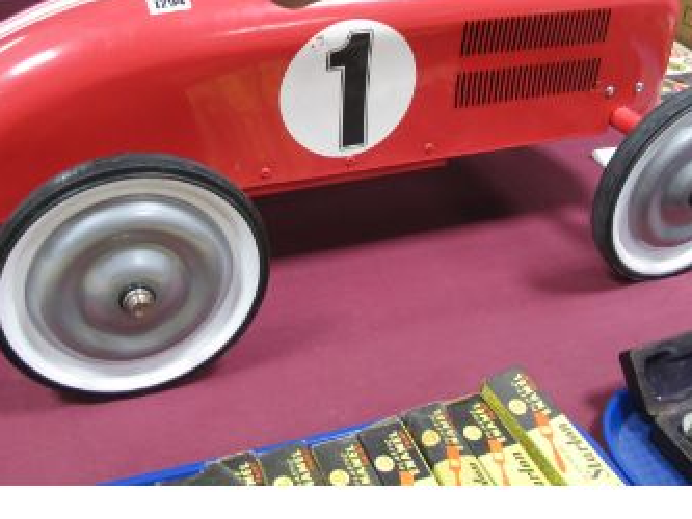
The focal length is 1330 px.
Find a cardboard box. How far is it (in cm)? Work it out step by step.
Location: (545, 432)
Opposite edges: (491, 378), (599, 484)
Apparent span = sqrt((599 - 491)**2 + (484 - 378)**2) = 151 px
Real span ~ 10.8 cm
Depth = focal length * real span / apparent span = 1330 * 10.8 / 151 = 95.1 cm
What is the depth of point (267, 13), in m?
1.03
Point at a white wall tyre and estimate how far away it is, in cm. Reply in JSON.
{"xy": [125, 275], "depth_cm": 97.2}
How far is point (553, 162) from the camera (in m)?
1.35
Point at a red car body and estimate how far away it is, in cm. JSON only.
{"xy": [242, 63], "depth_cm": 102.6}
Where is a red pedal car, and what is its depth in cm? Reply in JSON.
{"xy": [298, 108], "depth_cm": 105.4}
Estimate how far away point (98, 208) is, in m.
0.95
